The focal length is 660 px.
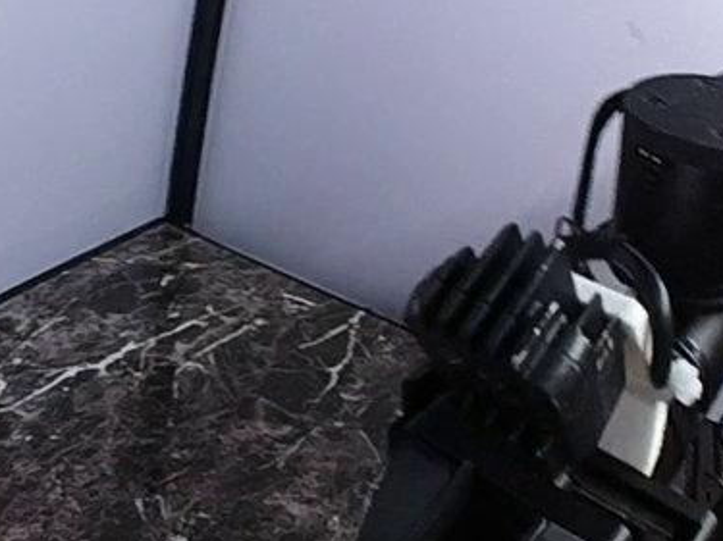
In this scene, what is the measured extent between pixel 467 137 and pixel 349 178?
16.2 cm

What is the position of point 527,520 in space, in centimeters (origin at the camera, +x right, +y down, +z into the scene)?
(4.3, 6.4, 15.9)

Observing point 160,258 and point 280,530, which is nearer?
point 280,530

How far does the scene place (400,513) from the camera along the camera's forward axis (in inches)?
6.51

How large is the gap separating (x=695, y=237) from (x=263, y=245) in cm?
77.2

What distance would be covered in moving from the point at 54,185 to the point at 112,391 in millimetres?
270

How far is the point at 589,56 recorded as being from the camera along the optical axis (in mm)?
640

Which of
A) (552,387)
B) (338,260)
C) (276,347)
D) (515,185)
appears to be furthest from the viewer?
(338,260)

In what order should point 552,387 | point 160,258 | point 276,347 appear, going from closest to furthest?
point 552,387 → point 276,347 → point 160,258

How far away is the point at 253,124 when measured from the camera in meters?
0.850

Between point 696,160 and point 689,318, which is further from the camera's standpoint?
point 689,318

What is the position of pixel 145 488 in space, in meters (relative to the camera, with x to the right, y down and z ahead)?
(-0.165, 0.170, 0.475)

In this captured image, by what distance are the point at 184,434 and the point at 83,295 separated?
22.8cm

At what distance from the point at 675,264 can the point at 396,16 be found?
607 millimetres

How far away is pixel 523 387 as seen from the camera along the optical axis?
10.6 cm

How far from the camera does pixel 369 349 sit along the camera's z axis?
2.330 feet

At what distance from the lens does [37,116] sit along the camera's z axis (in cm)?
62.1

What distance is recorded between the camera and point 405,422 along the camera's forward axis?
0.183 metres

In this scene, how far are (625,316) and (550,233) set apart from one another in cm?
62.9

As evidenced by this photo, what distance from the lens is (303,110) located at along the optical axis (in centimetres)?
81.0

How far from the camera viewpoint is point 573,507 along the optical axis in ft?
0.510

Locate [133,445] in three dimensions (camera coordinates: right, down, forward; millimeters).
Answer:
(-185, 145, 510)

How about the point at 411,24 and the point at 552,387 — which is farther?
the point at 411,24
